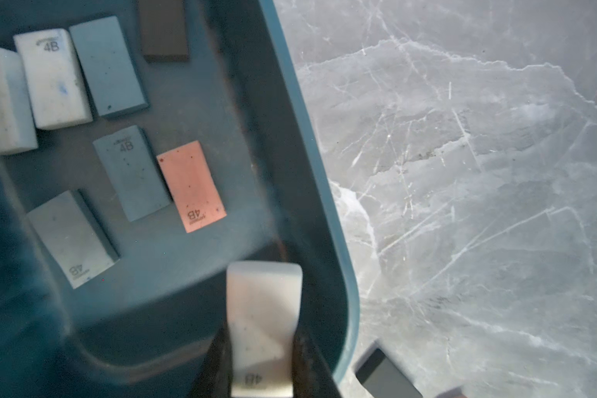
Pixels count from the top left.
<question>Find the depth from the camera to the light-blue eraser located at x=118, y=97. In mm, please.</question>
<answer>Close to 140 millimeters.</answer>
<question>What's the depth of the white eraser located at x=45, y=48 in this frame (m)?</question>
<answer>Roughly 0.133 meters from the viewpoint.</answer>
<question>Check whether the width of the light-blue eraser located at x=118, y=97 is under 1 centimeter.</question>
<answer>no</answer>
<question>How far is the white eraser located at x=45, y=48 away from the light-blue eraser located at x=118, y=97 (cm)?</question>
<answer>Approximately 4.0 centimeters.</answer>
